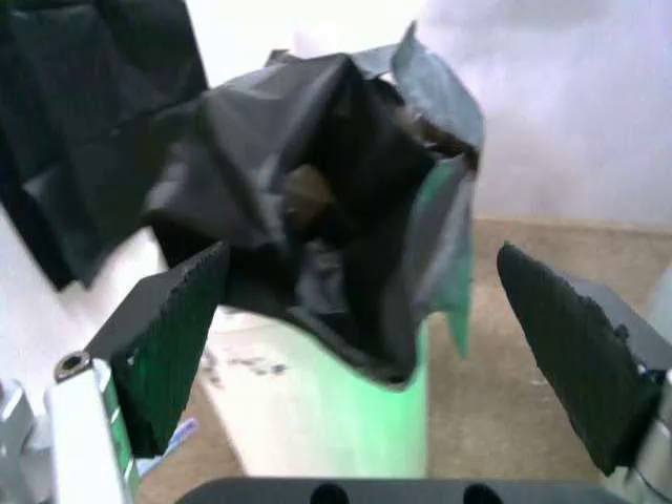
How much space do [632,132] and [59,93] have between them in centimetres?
84.4

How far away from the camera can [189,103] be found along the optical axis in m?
0.535

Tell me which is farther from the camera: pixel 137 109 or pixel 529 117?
pixel 529 117

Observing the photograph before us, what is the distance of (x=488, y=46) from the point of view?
62.4 cm

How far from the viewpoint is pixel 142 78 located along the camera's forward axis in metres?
0.491

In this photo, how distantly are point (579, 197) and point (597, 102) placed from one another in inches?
5.29

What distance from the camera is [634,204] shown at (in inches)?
23.50

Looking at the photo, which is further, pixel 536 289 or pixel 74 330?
pixel 74 330

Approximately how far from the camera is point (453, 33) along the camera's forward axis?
2.125 feet

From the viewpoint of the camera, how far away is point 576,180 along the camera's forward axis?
63.0cm

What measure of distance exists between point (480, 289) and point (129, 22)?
2.092 feet

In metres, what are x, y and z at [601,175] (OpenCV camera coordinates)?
(0.477, -0.105, 0.606)

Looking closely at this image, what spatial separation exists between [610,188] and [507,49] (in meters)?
0.261

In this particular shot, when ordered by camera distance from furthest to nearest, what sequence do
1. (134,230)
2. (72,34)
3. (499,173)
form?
(499,173), (134,230), (72,34)

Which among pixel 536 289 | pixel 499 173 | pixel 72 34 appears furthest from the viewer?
pixel 499 173

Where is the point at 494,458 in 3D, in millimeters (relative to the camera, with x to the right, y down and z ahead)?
(198, 191, 422)

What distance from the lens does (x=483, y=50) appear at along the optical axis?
2.071ft

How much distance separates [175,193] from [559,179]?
0.692 m

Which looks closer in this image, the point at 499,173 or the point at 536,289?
the point at 536,289

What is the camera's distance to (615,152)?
582mm

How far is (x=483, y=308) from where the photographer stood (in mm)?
580

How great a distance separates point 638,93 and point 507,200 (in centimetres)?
23.5

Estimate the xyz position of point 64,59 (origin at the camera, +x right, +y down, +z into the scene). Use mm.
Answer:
(-337, -182, 420)
